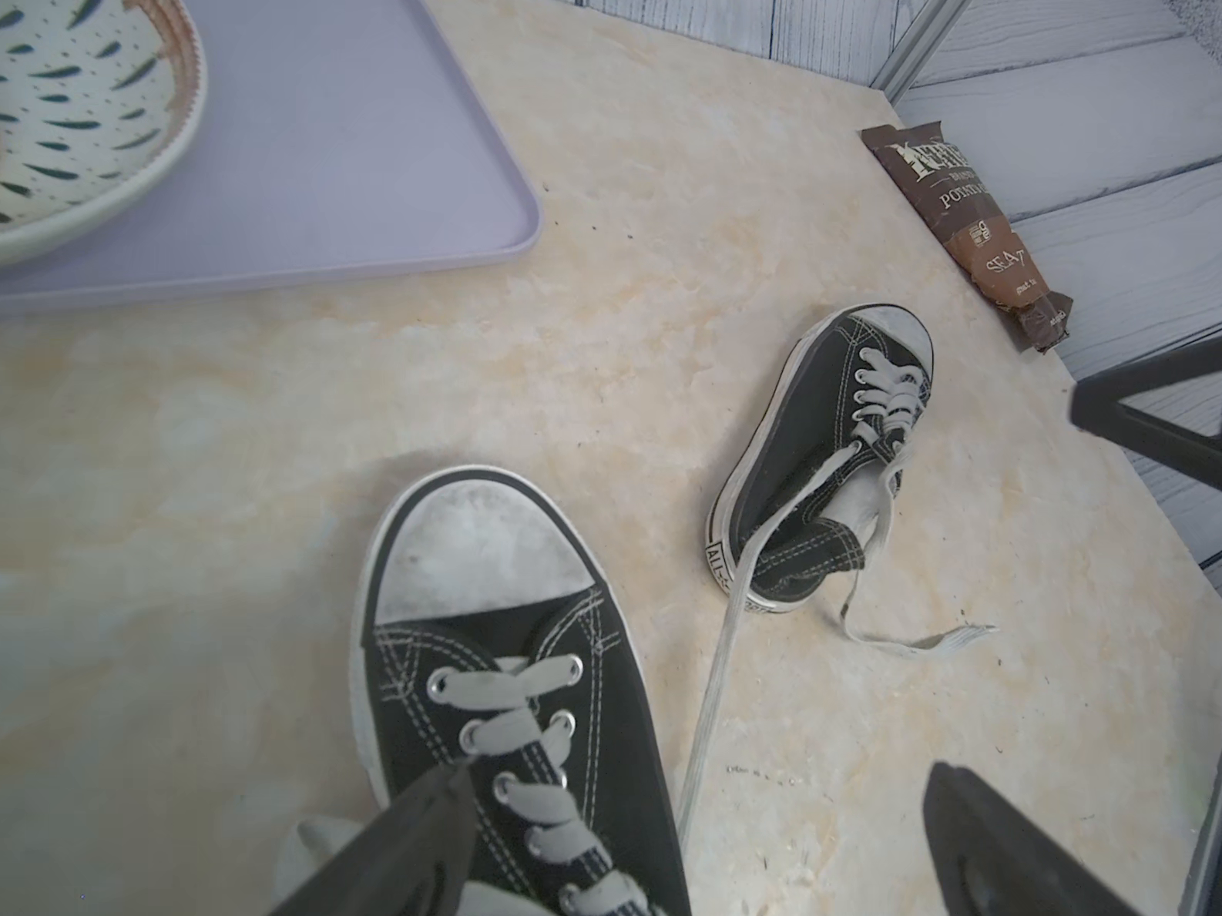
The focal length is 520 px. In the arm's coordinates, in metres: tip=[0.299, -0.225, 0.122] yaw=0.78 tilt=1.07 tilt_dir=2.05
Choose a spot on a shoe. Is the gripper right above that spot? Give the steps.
Shoe: pixel (493, 652)
Where the gripper would land: (571, 791)
Gap right in the picture: about -0.026 m
Gap up in the picture: about 0.035 m
Picture right, in the arm's axes = (cos(yaw), sin(yaw)) = (cos(0.78), sin(0.78)) = (0.711, 0.703)
Picture up, in the arm's axes = (-sin(yaw), cos(yaw)) = (-0.703, 0.711)
Move = gap right * picture right + gap up * picture up = -0.026 * (0.711, 0.703) + 0.035 * (-0.703, 0.711) = (-0.043, 0.007) m
Goal = tip + move = (0.299, -0.225) + (-0.043, 0.007) = (0.256, -0.218) m
Length of the move = sqrt((-0.043)^2 + 0.007^2) = 0.044 m
Lined up (within 0.02 m)? 0.044 >= 0.02, so no
